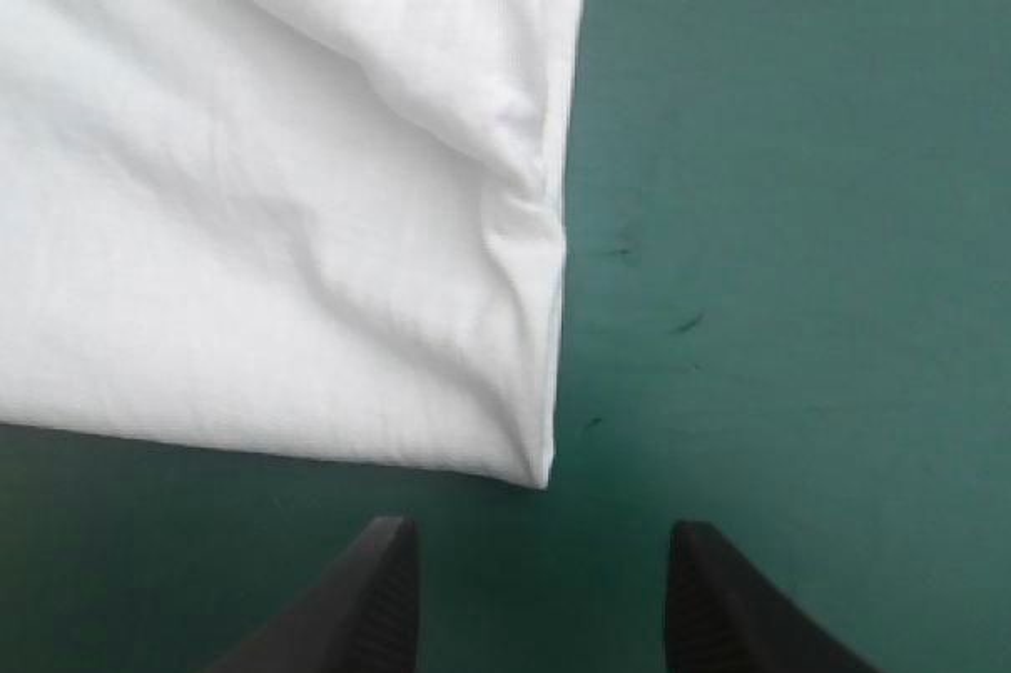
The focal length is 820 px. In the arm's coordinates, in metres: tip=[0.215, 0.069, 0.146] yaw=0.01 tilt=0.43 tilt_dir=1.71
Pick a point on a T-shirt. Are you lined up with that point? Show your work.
T-shirt: pixel (527, 448)
Going straight down, the gripper lands at: (554, 519)
Error right in the image ≈ -0.006 m
Error up in the image ≈ 0.017 m
Image right, in the arm's axes = (cos(yaw), sin(yaw)) = (cos(0.01), sin(0.01)) = (1.000, 0.010)
Image up, in the arm's axes = (-sin(yaw), cos(yaw)) = (-0.010, 1.000)
Move = error right · image right + error up · image up = -0.006 · (1.000, 0.010) + 0.017 · (-0.010, 1.000) = (-0.006, 0.017) m
Target = tip + move = (0.215, 0.069) + (-0.006, 0.017) = (0.209, 0.086) m
Length of the move = √((-0.006)² + 0.017²) = 0.018 m
Lined up (within 0.02 m)? 0.018 < 0.02, so yes
